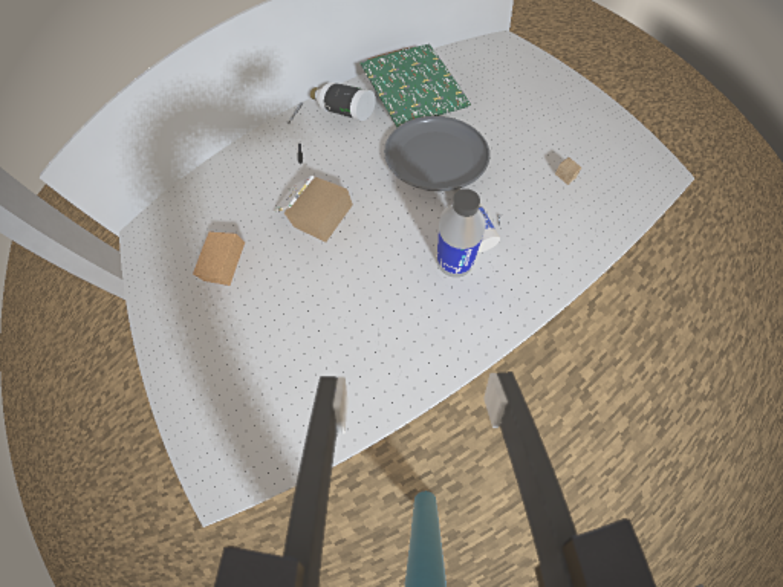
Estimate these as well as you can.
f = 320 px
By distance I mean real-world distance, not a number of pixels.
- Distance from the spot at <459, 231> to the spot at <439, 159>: 10.2 inches
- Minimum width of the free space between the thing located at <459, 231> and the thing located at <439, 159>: 3.6 inches
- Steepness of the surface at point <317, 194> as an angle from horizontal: 0 deg
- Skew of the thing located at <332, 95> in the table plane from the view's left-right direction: 32 deg
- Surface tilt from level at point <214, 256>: 0 deg
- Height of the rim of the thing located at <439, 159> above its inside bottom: 0.8 inches
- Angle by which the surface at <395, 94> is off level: 20 deg
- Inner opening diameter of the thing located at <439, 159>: 7.3 inches
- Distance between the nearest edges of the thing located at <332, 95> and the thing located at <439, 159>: 3.4 inches
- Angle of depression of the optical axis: 70 deg
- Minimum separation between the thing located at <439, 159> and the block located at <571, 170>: 5.1 inches
